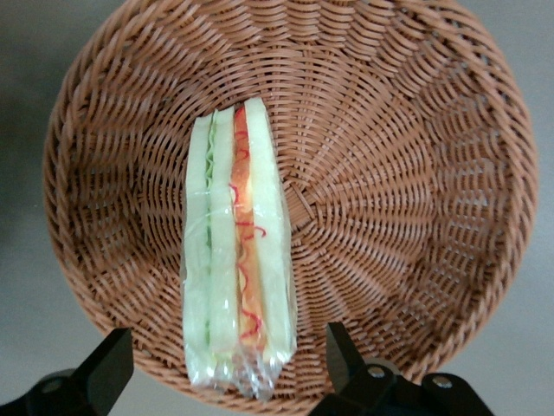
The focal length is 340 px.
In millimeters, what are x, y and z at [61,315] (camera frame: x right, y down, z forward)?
(-186, 87, 284)

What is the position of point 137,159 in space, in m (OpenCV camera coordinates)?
(-0.101, -0.038, 0.237)

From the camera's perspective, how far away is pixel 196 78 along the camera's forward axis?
21.8cm

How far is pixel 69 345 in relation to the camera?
0.962ft

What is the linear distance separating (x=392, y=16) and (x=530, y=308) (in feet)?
0.830

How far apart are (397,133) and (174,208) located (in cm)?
16.6

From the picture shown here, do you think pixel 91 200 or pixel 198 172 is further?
pixel 91 200

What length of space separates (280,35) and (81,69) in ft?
0.382

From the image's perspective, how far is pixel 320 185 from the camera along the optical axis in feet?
0.777

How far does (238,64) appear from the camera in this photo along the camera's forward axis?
0.217 metres

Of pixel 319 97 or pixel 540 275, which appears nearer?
pixel 319 97

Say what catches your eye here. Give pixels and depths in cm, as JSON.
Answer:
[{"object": "round brown wicker basket", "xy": [415, 173], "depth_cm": 23.4}, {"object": "wrapped triangular white-bread sandwich", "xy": [234, 251], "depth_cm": 16.2}]

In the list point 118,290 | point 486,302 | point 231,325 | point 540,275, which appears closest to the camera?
point 231,325

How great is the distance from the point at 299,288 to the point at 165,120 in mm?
158

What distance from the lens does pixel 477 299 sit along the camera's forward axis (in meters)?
0.217

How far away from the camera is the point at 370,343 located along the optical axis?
25.8 centimetres

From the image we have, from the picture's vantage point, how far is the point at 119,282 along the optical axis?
9.33 inches

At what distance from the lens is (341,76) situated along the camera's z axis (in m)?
0.218
